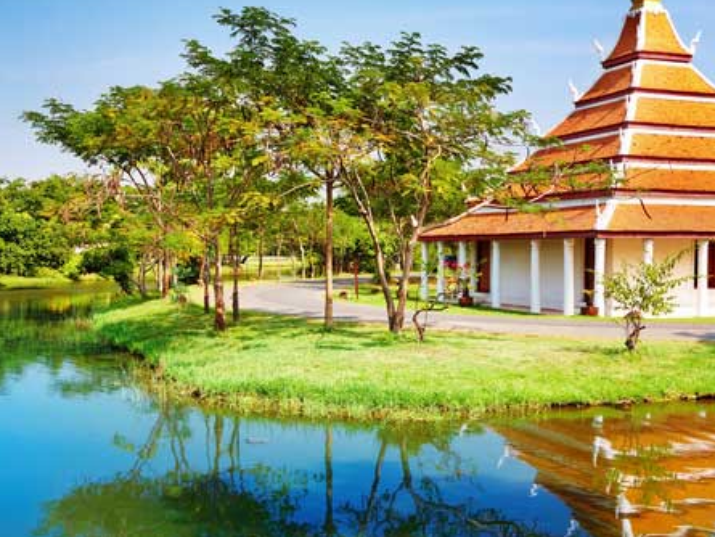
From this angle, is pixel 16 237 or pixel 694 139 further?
pixel 16 237

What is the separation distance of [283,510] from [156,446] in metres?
4.48

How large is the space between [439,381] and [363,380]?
158 centimetres

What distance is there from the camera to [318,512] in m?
11.3

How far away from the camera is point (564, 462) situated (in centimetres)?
1328

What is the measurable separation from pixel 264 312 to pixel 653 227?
15.4 meters

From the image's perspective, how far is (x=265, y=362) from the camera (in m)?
19.8

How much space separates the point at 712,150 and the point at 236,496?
28.0 meters

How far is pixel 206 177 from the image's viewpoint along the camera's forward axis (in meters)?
27.3

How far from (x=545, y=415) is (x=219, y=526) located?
7.78 m

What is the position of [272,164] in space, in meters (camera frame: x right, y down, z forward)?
(-2.46, -2.99, 23.55)

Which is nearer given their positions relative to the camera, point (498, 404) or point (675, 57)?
point (498, 404)

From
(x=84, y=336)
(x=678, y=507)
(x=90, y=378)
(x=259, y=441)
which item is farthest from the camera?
(x=84, y=336)

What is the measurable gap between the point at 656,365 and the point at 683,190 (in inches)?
566

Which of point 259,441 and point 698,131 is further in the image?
point 698,131

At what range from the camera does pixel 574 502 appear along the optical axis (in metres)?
11.5

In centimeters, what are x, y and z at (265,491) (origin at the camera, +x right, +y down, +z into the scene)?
(-136, 329, 1225)

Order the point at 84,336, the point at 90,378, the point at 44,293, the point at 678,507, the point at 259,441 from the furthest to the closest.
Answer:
1. the point at 44,293
2. the point at 84,336
3. the point at 90,378
4. the point at 259,441
5. the point at 678,507

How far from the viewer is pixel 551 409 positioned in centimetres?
1670

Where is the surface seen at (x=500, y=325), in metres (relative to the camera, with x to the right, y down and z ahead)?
(4.76, 1.90, 27.69)

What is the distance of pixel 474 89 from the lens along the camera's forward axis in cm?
2242

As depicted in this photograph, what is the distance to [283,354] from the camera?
2099cm

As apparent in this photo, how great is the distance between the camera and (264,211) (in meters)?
26.8
